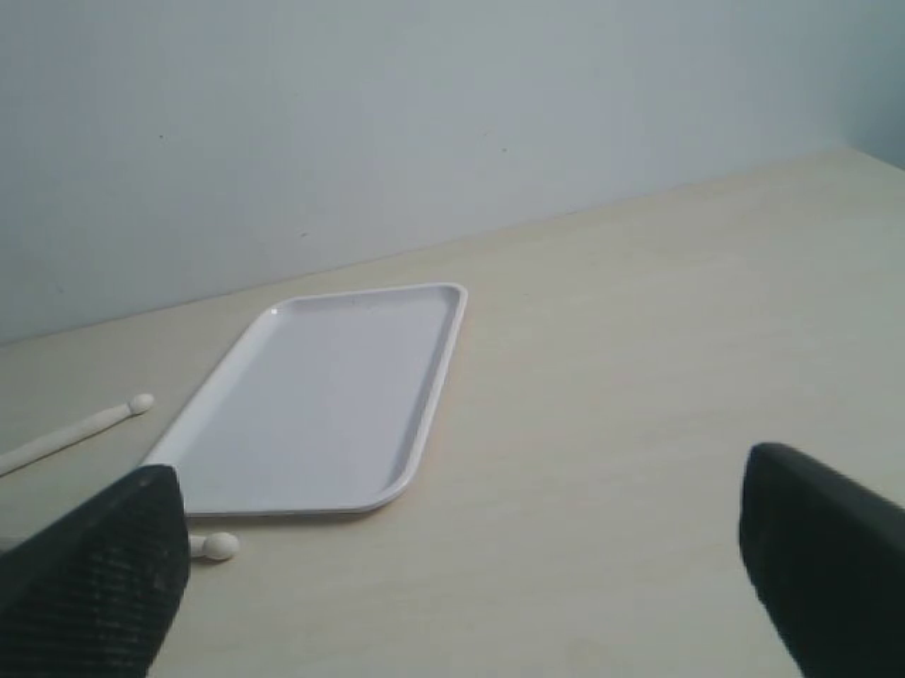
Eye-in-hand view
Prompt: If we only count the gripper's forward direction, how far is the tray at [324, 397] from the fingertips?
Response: 0.355 metres.

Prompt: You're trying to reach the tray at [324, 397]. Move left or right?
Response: Left.

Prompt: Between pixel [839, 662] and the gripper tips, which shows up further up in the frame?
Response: The gripper tips.

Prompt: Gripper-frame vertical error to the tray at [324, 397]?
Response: Down by 0.162 metres.

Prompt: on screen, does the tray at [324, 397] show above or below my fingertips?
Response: Above.

